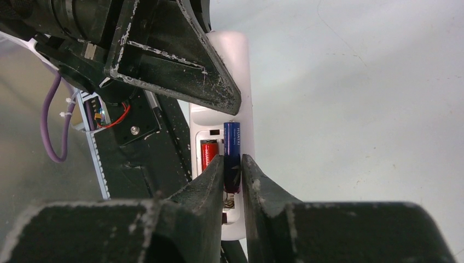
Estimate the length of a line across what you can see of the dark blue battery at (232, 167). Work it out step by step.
Real size ≈ 4.1 cm
Edges: (232, 122), (232, 193)
Size in the image = 193 − 122 = 71 px
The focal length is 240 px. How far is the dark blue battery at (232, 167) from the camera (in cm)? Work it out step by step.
Distance from the camera = focal length × real size ÷ size in the image = 240 × 4.1 ÷ 71 = 13.9 cm
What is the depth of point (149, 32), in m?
0.154
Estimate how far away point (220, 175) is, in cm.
11.1
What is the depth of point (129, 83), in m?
0.147
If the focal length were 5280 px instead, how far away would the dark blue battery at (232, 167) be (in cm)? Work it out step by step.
Distance from the camera = focal length × real size ÷ size in the image = 5280 × 4.1 ÷ 71 = 304.9 cm
